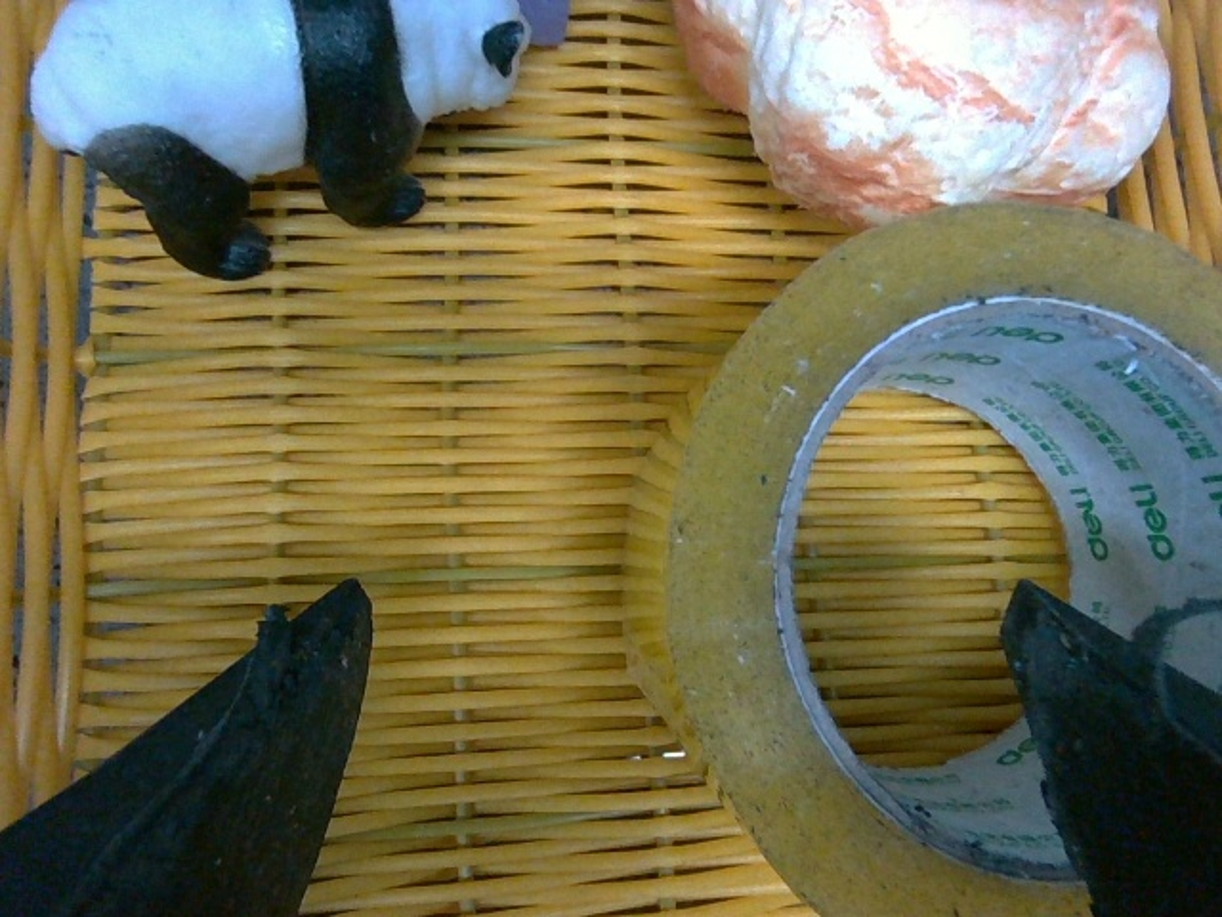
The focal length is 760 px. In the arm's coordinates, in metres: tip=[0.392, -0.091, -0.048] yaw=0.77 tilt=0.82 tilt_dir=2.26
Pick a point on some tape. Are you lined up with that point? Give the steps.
Tape: pixel (736, 554)
Going straight down, the gripper lands at: (686, 608)
Error right in the picture: about 0.006 m
Error up in the picture: about 0.006 m
Picture right, in the arm's axes = (cos(yaw), sin(yaw)) = (cos(0.77), sin(0.77)) = (0.718, 0.696)
Picture up, in the arm's axes = (-sin(yaw), cos(yaw)) = (-0.696, 0.718)
Move = error right * picture right + error up * picture up = 0.006 * (0.718, 0.696) + 0.006 * (-0.696, 0.718) = (0.000, 0.008) m
Goal = tip + move = (0.392, -0.091) + (0.000, 0.008) = (0.392, -0.083) m
Length of the move = sqrt(0.000^2 + 0.008^2) = 0.008 m
Lined up (within 0.02 m)? 0.008 < 0.02, so yes
